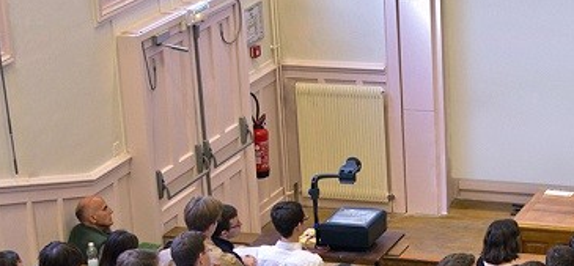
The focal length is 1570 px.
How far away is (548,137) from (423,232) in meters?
1.14

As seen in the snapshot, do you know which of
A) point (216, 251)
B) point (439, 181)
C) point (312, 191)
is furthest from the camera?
point (439, 181)

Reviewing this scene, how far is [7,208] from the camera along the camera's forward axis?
28.8 feet

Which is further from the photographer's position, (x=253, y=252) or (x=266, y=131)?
(x=266, y=131)

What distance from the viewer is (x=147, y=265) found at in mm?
6852

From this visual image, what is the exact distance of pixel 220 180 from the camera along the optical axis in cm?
1082

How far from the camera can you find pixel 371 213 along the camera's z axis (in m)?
9.17

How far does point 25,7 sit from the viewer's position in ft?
29.1

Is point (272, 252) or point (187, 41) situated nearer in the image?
point (272, 252)

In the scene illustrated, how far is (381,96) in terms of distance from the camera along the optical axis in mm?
11461

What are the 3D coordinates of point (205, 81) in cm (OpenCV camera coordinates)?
(-54, -34, 1052)

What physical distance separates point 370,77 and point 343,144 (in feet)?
1.79

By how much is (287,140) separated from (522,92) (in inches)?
72.0

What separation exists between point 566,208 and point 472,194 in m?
2.04

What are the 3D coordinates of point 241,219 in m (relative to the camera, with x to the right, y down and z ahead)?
(-0.32, 0.61, 11.16)

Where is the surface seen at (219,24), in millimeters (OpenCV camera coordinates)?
(-449, -726, 10624)

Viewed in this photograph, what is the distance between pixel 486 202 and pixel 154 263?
5.24 metres

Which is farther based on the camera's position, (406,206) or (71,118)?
(406,206)

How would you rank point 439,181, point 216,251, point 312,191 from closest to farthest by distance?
1. point 216,251
2. point 312,191
3. point 439,181

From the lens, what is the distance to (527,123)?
11.3 metres

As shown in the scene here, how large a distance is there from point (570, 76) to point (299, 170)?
220 cm

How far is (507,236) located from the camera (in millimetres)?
7775

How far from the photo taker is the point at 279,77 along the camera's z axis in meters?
11.7
